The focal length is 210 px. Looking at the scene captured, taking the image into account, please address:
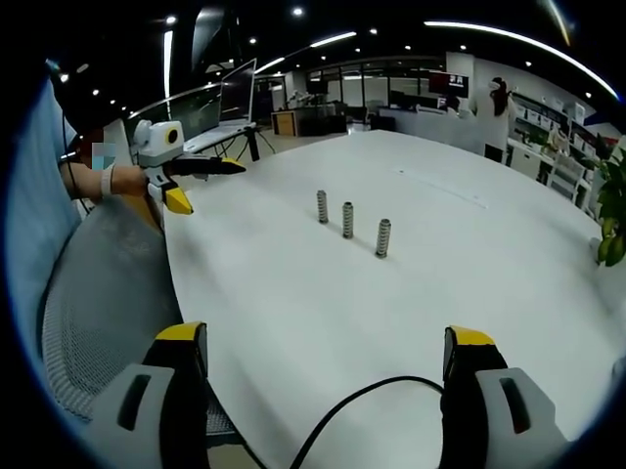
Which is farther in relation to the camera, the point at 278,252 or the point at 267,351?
the point at 278,252

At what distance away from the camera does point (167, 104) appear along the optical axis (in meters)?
3.542

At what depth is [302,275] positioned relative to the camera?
0.264 metres

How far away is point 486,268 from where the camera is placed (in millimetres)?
235

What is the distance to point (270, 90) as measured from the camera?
456.5 cm

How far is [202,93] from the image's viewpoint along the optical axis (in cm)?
391.6

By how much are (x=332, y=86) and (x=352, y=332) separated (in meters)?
6.174

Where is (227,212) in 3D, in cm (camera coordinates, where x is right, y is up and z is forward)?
(-20.6, 5.8, 41.9)

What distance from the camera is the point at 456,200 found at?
0.390m

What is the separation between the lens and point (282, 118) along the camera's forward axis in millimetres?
4358

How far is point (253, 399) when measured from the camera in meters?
0.141

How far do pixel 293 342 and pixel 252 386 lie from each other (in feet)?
0.210

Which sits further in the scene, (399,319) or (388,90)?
(388,90)

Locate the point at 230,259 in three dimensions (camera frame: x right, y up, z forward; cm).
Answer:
(-14.1, -3.2, 29.7)

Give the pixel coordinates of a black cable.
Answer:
[335, 407]

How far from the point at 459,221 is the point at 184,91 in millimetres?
6521

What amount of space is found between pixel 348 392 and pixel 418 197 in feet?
1.270

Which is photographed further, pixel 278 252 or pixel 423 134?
pixel 423 134
